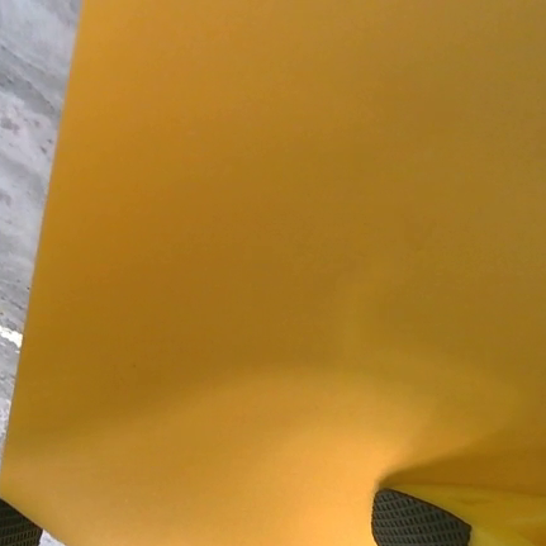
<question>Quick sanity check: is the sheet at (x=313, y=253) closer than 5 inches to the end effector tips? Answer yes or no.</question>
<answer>Yes</answer>
